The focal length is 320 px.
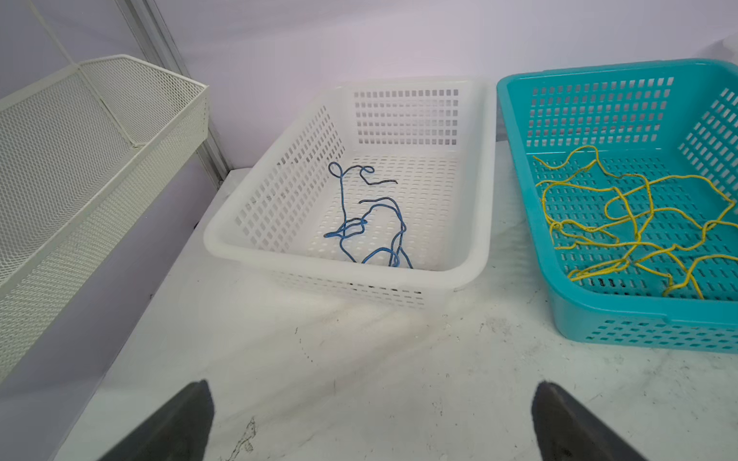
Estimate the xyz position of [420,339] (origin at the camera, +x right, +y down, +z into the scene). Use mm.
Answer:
(50, 98, 318)

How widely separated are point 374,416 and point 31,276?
0.25 metres

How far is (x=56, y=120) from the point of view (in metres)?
0.33

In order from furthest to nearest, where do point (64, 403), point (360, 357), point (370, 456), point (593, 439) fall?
point (64, 403) > point (360, 357) > point (370, 456) > point (593, 439)

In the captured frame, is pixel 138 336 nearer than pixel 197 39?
Yes

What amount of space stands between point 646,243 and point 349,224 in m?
0.33

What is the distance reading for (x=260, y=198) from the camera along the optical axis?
37.5 cm

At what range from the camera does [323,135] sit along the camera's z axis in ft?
1.63

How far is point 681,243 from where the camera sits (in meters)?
0.34

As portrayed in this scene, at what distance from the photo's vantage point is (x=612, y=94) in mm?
409

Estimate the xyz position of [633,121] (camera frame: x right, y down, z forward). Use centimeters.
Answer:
(35.1, -13.5, 41.9)

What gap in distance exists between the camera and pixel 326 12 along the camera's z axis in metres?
0.45

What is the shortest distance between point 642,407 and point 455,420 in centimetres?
14.2

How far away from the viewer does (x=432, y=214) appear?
1.376 feet

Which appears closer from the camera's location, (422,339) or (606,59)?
(422,339)

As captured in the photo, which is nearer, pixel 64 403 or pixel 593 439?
pixel 593 439

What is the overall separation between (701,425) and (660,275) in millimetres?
128

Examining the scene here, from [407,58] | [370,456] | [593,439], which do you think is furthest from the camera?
[407,58]

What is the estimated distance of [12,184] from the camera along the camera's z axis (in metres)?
0.29

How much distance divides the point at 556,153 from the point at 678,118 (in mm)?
142

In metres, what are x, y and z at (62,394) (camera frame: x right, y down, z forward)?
(-0.327, 0.163, 0.360)

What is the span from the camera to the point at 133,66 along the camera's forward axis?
0.34 m

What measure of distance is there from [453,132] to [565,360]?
326 millimetres
